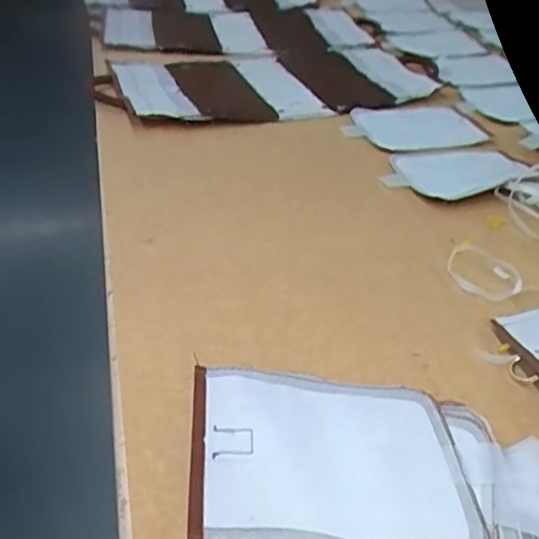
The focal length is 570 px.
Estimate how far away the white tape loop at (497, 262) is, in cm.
58.4
